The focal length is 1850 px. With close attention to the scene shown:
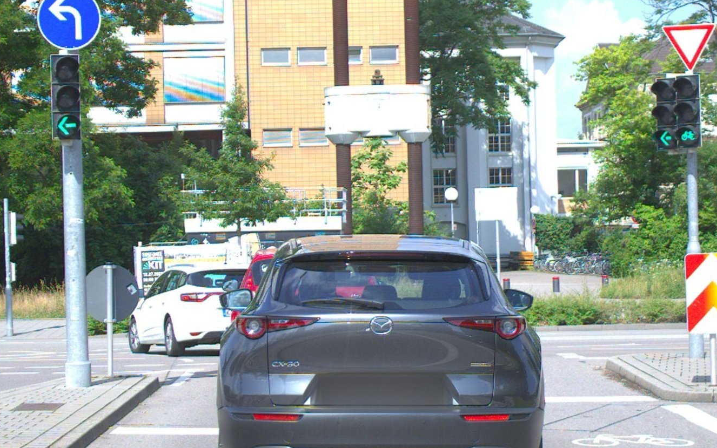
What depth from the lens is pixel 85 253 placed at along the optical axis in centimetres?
6284

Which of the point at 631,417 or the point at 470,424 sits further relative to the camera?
the point at 631,417

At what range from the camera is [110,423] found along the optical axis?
1425cm

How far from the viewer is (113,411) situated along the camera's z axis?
49.7 ft

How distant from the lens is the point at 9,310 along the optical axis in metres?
54.4

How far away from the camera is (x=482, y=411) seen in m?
9.42

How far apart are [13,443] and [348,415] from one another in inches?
165

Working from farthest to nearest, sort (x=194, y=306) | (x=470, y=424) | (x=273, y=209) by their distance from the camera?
1. (x=273, y=209)
2. (x=194, y=306)
3. (x=470, y=424)

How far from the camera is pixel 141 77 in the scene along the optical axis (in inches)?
2463

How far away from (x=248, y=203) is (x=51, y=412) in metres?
30.2

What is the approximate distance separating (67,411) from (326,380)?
6.10 meters

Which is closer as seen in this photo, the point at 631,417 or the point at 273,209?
the point at 631,417

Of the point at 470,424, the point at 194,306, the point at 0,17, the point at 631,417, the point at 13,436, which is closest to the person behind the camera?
the point at 470,424

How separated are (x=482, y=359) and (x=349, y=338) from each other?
68cm

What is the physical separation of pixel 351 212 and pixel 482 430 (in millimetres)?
57800

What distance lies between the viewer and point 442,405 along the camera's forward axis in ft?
30.8

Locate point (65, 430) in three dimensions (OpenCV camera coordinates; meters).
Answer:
(-2.15, 1.51, 13.57)

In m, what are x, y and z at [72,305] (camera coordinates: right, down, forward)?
(-8.38, 2.38, 54.05)

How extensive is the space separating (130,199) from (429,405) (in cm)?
4980

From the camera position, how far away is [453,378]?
929 centimetres

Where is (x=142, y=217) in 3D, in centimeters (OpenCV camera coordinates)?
(-738, -22, 6323)

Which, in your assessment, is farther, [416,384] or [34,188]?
[34,188]

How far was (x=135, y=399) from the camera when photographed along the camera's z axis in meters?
16.7
